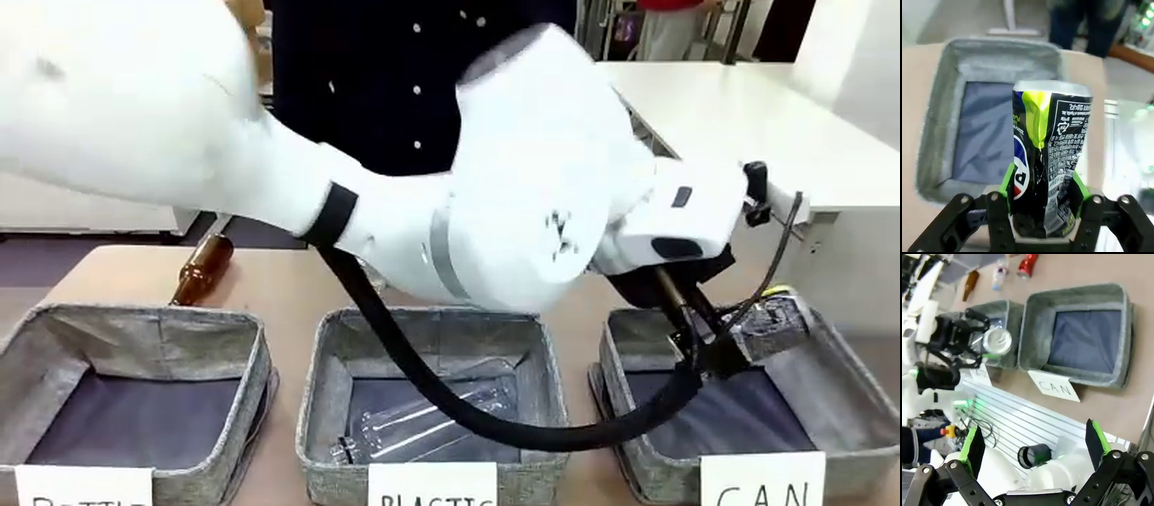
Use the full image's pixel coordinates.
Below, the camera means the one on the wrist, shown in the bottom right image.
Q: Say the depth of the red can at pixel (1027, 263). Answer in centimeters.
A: In camera coordinates, the red can at pixel (1027, 263) has a depth of 65.6 cm.
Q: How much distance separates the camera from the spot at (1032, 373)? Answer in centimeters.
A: Seen from the camera, the spot at (1032, 373) lies at a depth of 49.7 cm.
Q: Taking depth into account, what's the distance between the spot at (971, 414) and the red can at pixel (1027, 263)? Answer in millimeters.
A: In the real scene, the spot at (971, 414) and the red can at pixel (1027, 263) are separated by 816 mm, point to point.
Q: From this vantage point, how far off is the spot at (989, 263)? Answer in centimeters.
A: Looking through the camera, the spot at (989, 263) is about 243.1 cm away.
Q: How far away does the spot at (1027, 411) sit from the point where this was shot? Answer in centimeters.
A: From the lens, the spot at (1027, 411) is about 77.5 cm away.
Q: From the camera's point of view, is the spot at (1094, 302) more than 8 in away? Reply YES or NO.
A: YES
